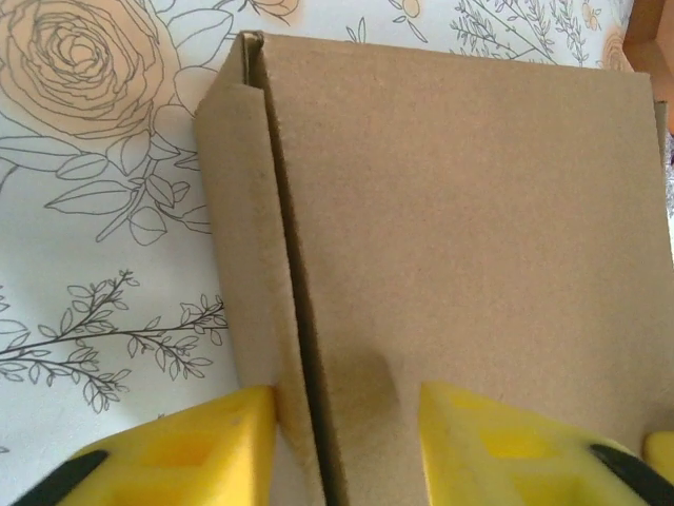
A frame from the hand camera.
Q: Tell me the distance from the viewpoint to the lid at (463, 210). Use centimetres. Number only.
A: 11.1
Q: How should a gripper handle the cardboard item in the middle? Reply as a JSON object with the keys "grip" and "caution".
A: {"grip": "hold an edge or side gently", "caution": "avoid squeezing hard, since cardboard can bend or crush"}
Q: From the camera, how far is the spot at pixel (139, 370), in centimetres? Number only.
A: 10.6
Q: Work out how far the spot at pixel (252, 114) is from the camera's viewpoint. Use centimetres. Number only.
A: 8.1
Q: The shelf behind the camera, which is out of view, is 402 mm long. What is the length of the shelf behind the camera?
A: The shelf behind the camera is 402 mm long.
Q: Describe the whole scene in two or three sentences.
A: A plain brown cardboard box lies on a white surface printed with flowers and leafy branches. Yellow gripper fingers reach in from the bottom of the view, and part of another brown object shows in the top-right corner.
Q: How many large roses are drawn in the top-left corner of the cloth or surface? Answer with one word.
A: One
